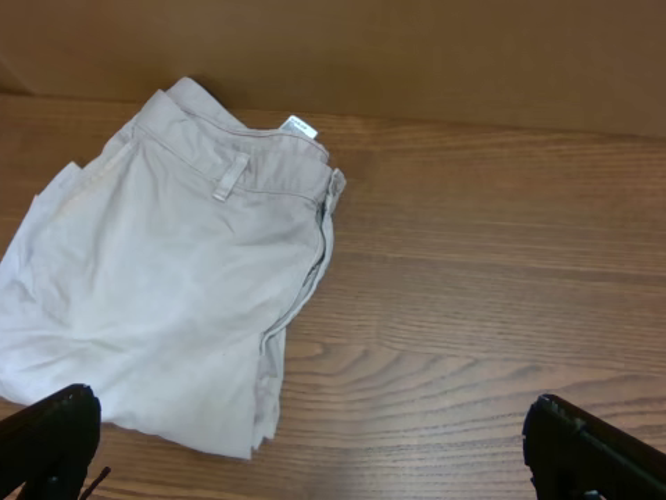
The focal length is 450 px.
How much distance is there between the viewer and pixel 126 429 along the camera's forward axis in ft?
1.18

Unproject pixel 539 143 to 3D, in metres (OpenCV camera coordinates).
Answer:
(0.220, -0.113, 0.489)

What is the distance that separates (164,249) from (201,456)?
0.17 m

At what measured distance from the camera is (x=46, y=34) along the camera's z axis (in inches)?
16.17

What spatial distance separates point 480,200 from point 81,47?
1.380ft

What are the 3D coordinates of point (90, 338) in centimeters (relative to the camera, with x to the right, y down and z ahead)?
(-19.2, 7.0, 34.8)

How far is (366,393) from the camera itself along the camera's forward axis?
0.38 meters

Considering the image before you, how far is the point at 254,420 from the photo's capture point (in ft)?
1.06

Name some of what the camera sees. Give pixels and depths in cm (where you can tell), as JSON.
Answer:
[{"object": "small white label", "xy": [301, 128]}, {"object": "brown wooden table", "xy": [536, 278], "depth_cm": 42.4}]

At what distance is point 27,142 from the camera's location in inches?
18.85

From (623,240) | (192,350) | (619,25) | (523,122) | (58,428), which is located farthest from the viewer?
(523,122)

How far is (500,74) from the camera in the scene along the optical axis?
1.384 feet

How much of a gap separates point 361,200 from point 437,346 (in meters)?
0.16

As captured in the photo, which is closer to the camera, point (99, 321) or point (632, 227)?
point (99, 321)

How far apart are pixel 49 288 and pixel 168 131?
169mm

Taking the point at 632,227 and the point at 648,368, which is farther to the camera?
the point at 632,227

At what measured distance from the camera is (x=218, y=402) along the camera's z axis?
12.74 inches

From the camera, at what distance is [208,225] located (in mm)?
385
